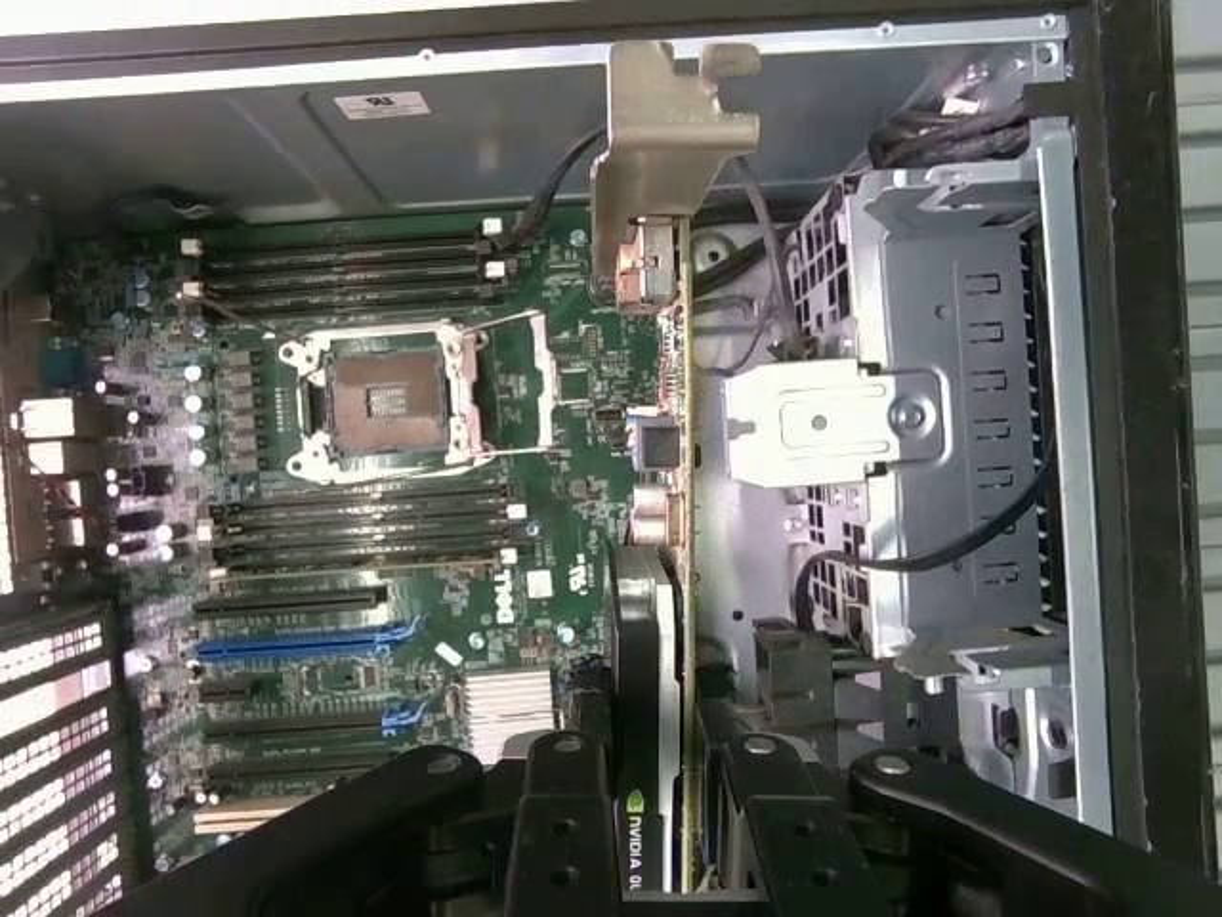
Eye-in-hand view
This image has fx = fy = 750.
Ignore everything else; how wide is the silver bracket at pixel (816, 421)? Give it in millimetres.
Somewhere near 48 millimetres.

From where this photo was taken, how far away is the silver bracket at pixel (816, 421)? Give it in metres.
Its depth is about 0.294 metres.

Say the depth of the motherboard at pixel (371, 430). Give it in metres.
Roughly 0.369 metres.

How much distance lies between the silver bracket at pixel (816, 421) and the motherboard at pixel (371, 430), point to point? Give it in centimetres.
About 21.2 centimetres apart.

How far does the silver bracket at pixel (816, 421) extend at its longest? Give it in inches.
around 3.3 inches

